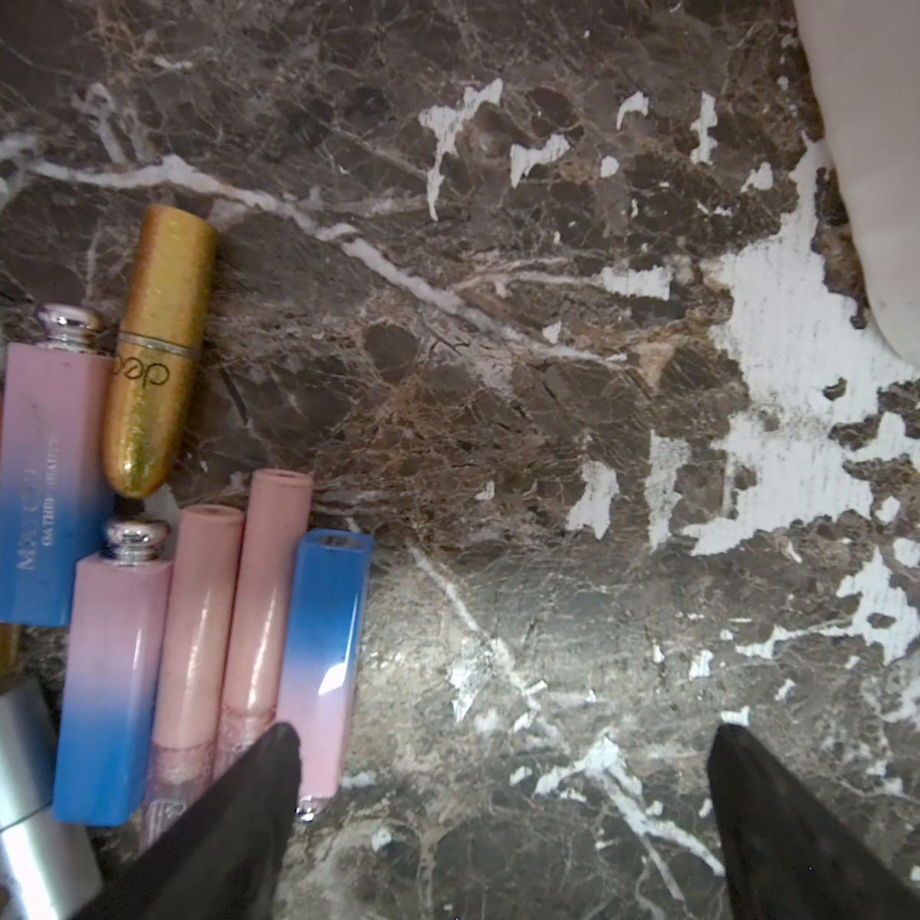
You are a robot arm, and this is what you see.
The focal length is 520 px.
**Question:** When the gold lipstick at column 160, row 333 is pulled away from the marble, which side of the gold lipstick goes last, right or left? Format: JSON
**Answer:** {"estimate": "right"}

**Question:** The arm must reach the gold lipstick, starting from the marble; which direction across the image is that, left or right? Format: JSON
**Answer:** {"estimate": "left"}

